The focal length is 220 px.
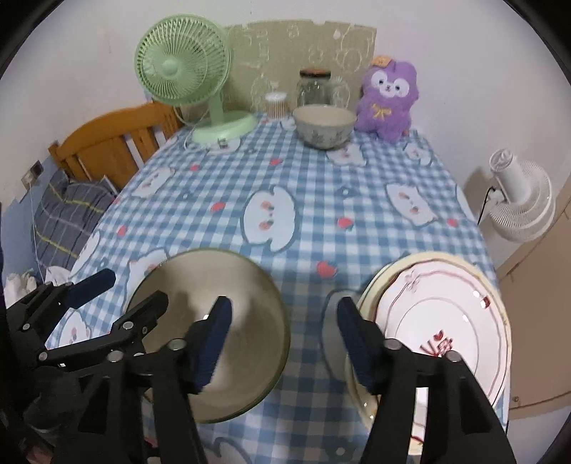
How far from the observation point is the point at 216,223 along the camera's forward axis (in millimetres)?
302

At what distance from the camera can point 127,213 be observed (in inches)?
12.97

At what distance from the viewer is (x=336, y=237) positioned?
27.7 cm

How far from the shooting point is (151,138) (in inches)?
24.06

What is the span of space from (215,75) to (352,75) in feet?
1.133

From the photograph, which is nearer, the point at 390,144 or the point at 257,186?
the point at 257,186

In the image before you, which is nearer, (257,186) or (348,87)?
(257,186)

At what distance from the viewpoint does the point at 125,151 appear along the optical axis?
0.655m

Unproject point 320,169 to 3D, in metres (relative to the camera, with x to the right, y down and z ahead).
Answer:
(0.064, -0.133, 0.366)

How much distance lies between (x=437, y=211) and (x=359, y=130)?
0.282m

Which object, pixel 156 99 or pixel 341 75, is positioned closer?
pixel 156 99

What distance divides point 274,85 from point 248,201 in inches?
15.55

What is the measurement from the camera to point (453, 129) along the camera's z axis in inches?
17.65

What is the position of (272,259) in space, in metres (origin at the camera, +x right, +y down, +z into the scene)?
(-0.014, 0.017, 0.263)

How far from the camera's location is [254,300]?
0.162 m

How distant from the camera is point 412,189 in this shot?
33.2cm

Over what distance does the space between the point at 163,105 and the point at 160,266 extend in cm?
61.2
